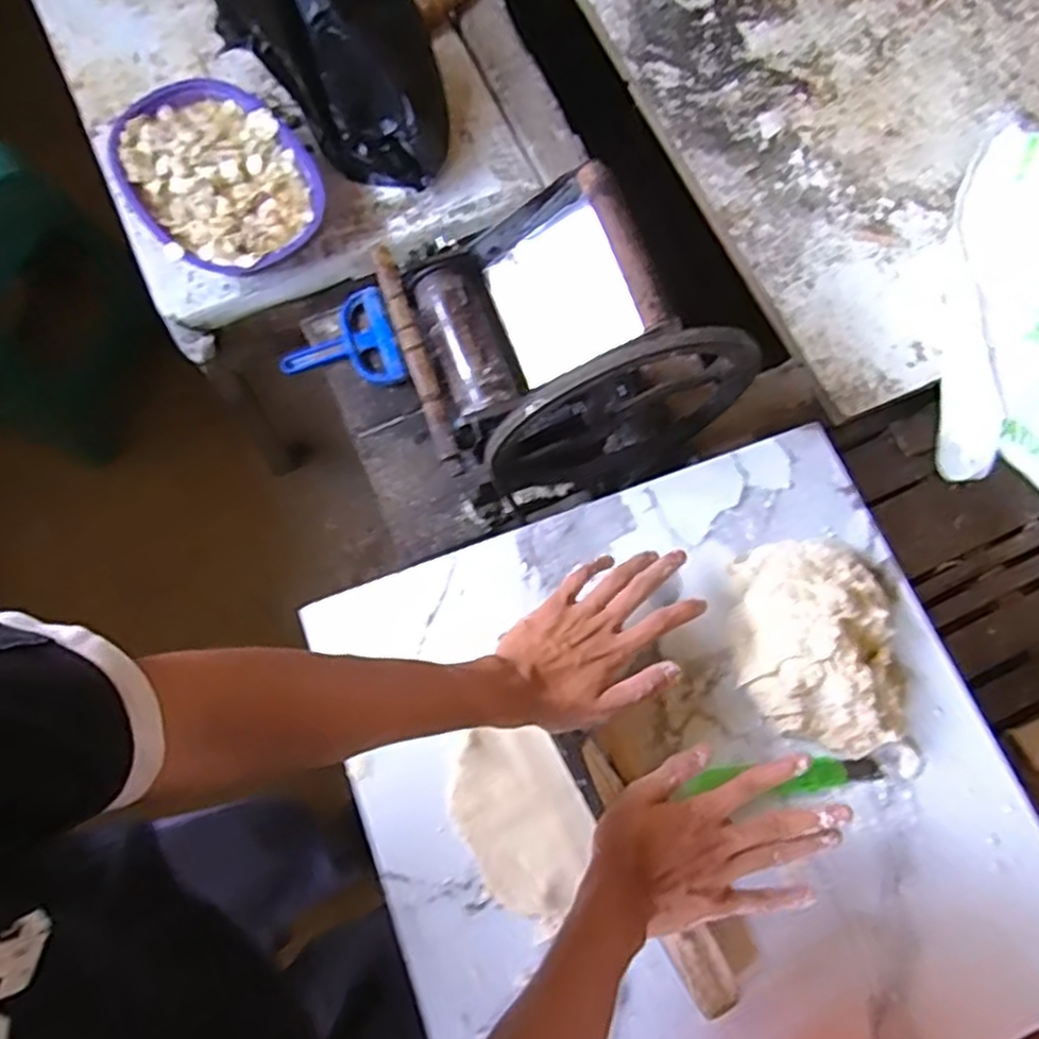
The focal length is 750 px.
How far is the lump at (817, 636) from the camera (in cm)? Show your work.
Edges: (835, 541), (835, 756)
True size ≈ 17.4 cm
Size in pixels = 756 - 541 = 215 px
Depth = focal length · true size / size in pixels = 750 · 17.4 / 215 = 60.7 cm
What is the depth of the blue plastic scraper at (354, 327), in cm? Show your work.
Edges: (279, 366), (407, 367)
True size ≈ 16.1 cm
Size in pixels = √((407 - 279)² + (367 - 366)²) = 128 px
Depth = focal length · true size / size in pixels = 750 · 16.1 / 128 = 94.3 cm
